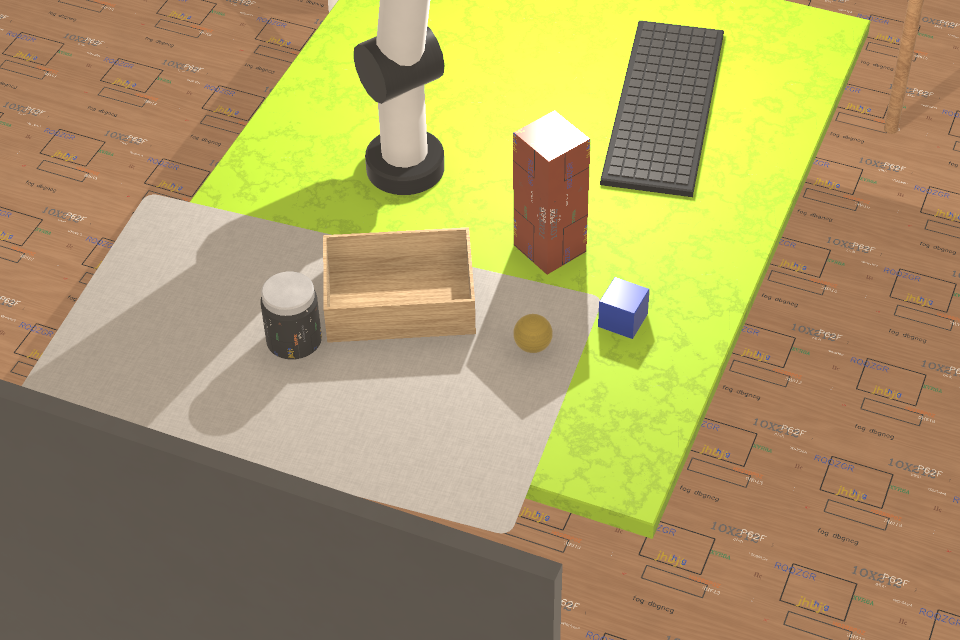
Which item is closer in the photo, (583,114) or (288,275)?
(288,275)

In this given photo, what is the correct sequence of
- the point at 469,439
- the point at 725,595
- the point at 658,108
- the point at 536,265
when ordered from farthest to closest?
1. the point at 725,595
2. the point at 658,108
3. the point at 536,265
4. the point at 469,439

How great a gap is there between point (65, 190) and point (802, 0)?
1.580 metres

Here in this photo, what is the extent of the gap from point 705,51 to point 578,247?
0.455 metres

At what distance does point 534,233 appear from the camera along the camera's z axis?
8.080 ft

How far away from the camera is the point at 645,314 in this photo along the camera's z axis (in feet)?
7.970

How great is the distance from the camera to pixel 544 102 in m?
2.726

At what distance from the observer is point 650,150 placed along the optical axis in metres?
2.628

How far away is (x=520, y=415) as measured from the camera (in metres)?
2.329

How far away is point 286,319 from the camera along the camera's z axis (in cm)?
233.5

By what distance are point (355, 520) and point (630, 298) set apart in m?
0.745

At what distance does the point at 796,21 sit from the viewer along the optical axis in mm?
2843

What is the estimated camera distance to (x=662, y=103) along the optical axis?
2.695 metres

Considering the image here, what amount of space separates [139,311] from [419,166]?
1.432 feet

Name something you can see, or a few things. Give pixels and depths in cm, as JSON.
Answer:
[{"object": "jar", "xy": [290, 315], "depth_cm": 233.5}, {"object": "keyboard", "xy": [663, 109], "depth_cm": 269.1}]

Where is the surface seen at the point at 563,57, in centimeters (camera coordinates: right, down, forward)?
(12.5, -39.3, 279.4)

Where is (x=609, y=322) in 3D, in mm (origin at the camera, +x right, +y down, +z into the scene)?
(167, 3, 2409)
